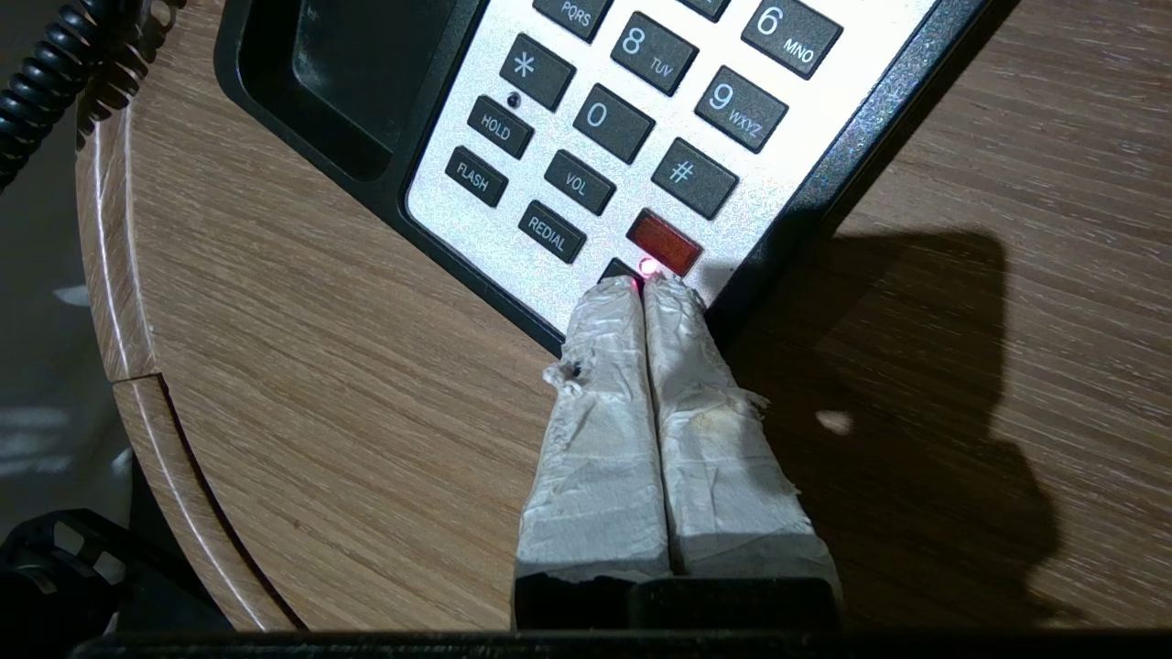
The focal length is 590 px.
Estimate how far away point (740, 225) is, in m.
0.11
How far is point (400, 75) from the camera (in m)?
0.14
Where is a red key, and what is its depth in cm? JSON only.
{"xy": [665, 242], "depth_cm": 11.3}
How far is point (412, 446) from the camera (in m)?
0.17
